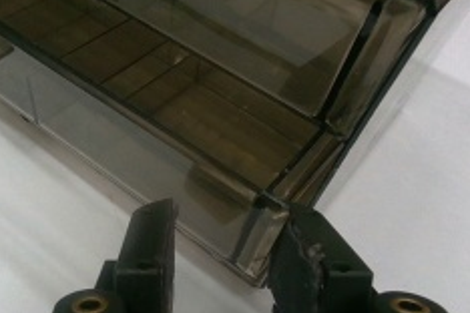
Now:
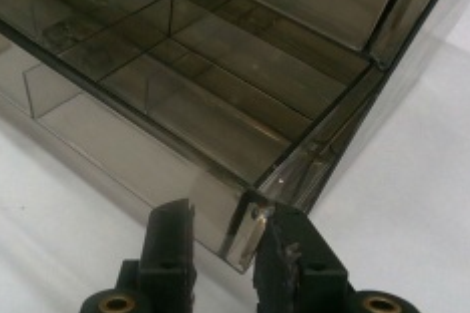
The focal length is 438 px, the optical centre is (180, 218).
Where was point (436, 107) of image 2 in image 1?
[419, 142]
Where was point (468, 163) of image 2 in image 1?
[452, 206]
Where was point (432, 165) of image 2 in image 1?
[413, 210]
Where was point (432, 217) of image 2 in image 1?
[411, 271]
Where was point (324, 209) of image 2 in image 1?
hidden
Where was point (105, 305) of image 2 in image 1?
on the gripper
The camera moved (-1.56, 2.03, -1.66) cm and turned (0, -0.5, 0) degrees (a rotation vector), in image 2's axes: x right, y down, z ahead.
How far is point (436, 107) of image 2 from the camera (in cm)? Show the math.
Match in image 1: (419, 142)
Lens distortion: small
With the camera's turn undone = (419, 142) rotated by (0, 0.5, 0) degrees = (424, 142)
Disparity in y = 142 - 107 = 35 px
Pixels from centre = 142 - 218 = -76 px
Depth = (focal length · move down - pixels from centre · move ahead) / disparity = (438 · 2.03 - (-76) · (-1.66)) / 35 = (889.14 - 126.16) / 35 = 762.98 / 35 = 21.8 cm
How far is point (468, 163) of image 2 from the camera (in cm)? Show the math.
Match in image 1: (452, 206)
Lens distortion: small
With the camera's turn undone = (452, 206) rotated by (0, 0.5, 0) degrees = (457, 206)
Disparity in y = 206 - 163 = 43 px
Pixels from centre = 206 - 218 = -12 px
Depth = (focal length · move down - pixels from centre · move ahead) / disparity = (438 · 2.03 - (-12) · (-1.66)) / 43 = (889.14 - 19.92) / 43 = 869.22 / 43 = 20.2 cm
